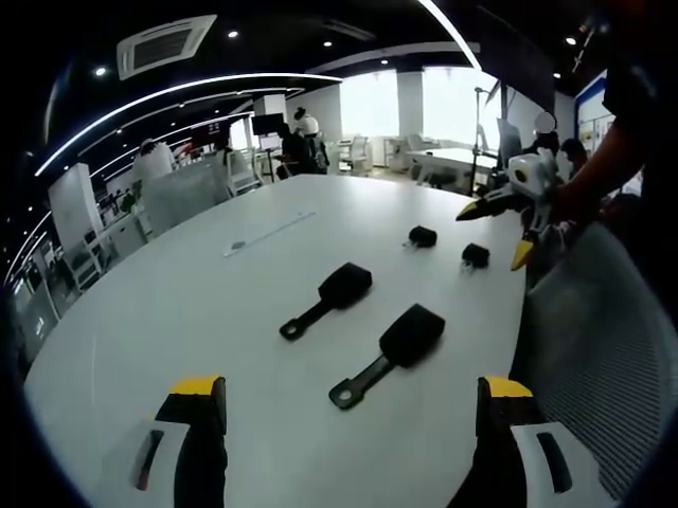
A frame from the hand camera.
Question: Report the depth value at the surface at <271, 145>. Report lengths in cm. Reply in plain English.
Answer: Measured from the camera, the surface at <271, 145> is 307 centimeters away.

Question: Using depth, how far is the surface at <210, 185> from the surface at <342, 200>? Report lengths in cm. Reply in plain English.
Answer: The estimated distance from the surface at <342, 200> to the surface at <210, 185> is 73 centimeters.

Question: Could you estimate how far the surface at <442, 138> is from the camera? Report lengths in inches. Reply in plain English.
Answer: The surface at <442, 138> lies at roughly 136 inches from the camera.

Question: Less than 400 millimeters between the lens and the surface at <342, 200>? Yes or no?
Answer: no

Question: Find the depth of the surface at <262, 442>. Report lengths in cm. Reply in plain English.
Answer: The surface at <262, 442> appears at a camera distance of 16 centimeters.

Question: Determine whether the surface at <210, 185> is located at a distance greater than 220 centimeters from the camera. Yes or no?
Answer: no

